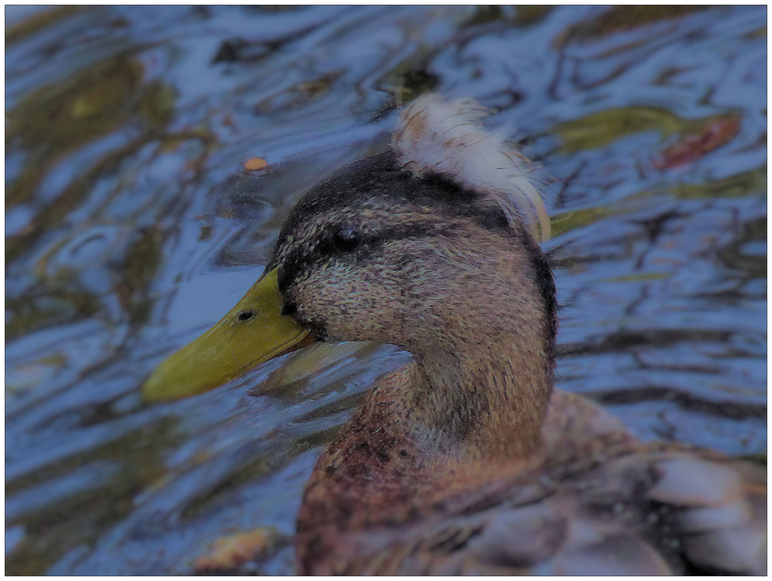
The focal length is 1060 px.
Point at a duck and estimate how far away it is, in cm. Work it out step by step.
Position in the image: (462, 380)
Edge pixels: (295, 204), (647, 570)
Size in pixels = sqrt((647 - 295)^2 + (570 - 204)^2) = 508 px
Physical size ≈ 15.0 cm
Depth = focal length * physical size / size in pixels = 1060 * 15.0 / 508 = 31.3 cm
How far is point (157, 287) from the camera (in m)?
0.331
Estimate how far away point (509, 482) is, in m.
0.330
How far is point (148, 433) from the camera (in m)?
0.331
